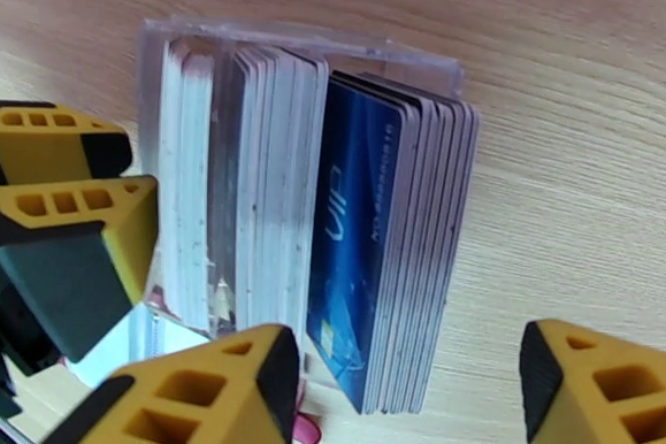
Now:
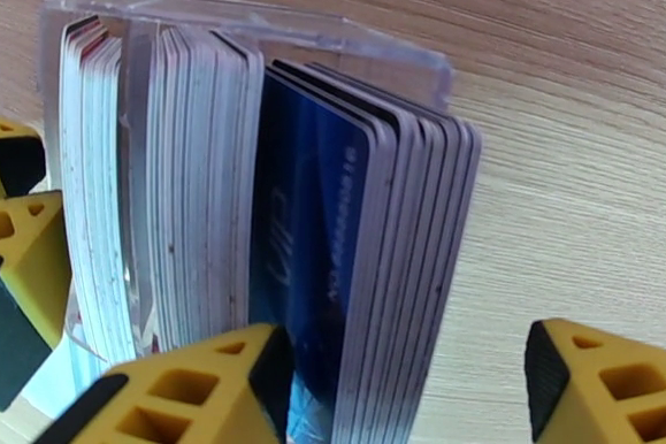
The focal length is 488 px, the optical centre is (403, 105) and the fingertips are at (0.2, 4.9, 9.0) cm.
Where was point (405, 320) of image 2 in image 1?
[427, 254]
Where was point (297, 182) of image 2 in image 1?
[350, 158]
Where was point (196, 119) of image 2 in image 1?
[278, 110]
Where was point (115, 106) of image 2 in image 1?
[209, 104]
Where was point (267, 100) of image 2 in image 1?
[329, 97]
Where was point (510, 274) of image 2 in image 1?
[524, 258]
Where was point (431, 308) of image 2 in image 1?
[447, 244]
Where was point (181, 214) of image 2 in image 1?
[264, 180]
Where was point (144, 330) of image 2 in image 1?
[217, 289]
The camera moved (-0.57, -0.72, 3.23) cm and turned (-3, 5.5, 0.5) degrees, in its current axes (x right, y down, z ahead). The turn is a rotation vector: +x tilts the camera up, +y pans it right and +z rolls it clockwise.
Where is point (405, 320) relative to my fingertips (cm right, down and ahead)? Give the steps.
Same point in image 1: (427, 254)
Lens distortion: too large to triangulate
Depth ≈ 7.3 cm
Right of the camera ≈ 0.0 cm
Down from the camera ≈ 3.5 cm
From the fingertips = (right, down, depth) − fingertips = (0.0, 3.5, 7.3) − (0.2, 4.9, 9.0) = (-0.2, -1.4, -1.7) cm
Between the fingers? no
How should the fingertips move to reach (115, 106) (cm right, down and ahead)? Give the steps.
Same point in image 1: (209, 104)
Lens distortion: too large to triangulate
Depth ≈ 8.6 cm
Right of the camera ≈ -5.9 cm
Down from the camera ≈ 0.0 cm
From the fingertips = (right, down, depth) − fingertips = (-5.9, 0.0, 8.6) − (0.2, 4.9, 9.0) = (-6.1, -4.9, -0.4) cm
Between the fingers? no
